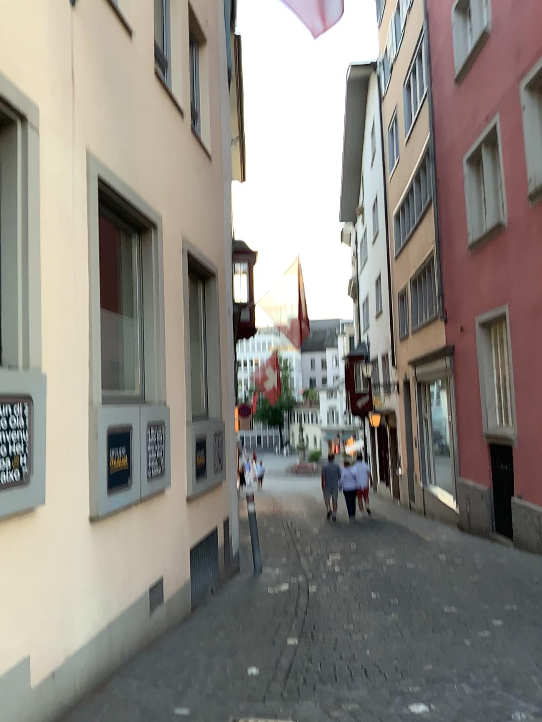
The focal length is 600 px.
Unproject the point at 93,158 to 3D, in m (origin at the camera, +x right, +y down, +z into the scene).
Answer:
(-1.21, -1.34, 4.09)

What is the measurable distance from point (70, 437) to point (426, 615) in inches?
124

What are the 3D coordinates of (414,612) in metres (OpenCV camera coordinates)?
(1.18, 2.11, 4.87)

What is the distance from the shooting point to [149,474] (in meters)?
4.84

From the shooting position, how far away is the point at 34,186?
10.8ft

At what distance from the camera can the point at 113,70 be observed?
4621 millimetres

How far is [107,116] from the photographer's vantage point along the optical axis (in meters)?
4.43

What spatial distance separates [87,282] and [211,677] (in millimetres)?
2714

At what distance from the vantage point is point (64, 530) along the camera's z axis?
349 cm

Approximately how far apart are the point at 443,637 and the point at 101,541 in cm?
253

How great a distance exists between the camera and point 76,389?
3670 millimetres

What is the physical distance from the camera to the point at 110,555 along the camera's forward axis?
4.08 m

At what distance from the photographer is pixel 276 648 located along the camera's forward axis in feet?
14.4

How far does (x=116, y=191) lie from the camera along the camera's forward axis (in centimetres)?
452

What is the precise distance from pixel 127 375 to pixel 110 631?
186cm

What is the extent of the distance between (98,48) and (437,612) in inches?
199

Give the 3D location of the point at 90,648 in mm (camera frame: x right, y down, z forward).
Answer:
(-1128, 1859, 3758)
